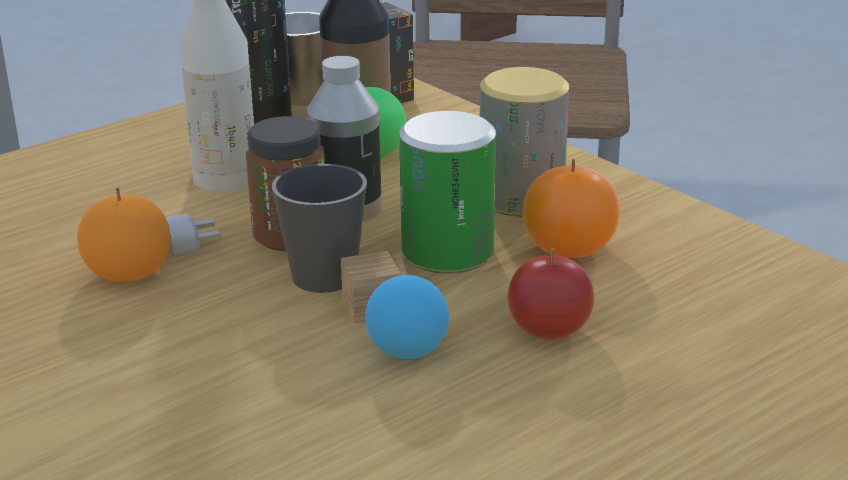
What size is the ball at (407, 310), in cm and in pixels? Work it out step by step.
Real size ≈ 5.7 cm
Opposite edges: (407, 275), (407, 358)
Apparent size = 358 - 275 = 83 px
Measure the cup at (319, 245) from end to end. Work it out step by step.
Real size ≈ 10.0 cm
Opposite edges: (319, 164), (319, 292)
Apparent size = 292 - 164 = 128 px
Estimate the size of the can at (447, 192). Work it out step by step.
Real size ≈ 12.6 cm
Opposite edges: (447, 111), (447, 273)
Apparent size = 273 - 111 = 162 px
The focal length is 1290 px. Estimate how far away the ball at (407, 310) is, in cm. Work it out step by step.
Distance from the camera = focal length × real size / apparent size = 1290 × 5.7 / 83 = 88.6 cm
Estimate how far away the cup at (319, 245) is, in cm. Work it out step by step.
Distance from the camera = focal length × real size / apparent size = 1290 × 10.0 / 128 = 100.8 cm
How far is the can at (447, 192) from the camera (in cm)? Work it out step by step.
Distance from the camera = focal length × real size / apparent size = 1290 × 12.6 / 162 = 100.3 cm
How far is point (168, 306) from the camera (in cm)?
97.1
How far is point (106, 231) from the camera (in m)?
0.965
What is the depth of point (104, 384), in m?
0.881
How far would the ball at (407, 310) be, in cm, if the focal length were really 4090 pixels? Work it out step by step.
Distance from the camera = focal length × real size / apparent size = 4090 × 5.7 / 83 = 280.9 cm
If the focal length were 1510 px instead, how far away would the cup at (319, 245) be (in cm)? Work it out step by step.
Distance from the camera = focal length × real size / apparent size = 1510 × 10.0 / 128 = 118.0 cm
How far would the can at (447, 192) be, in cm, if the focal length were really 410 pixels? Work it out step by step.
Distance from the camera = focal length × real size / apparent size = 410 × 12.6 / 162 = 31.9 cm
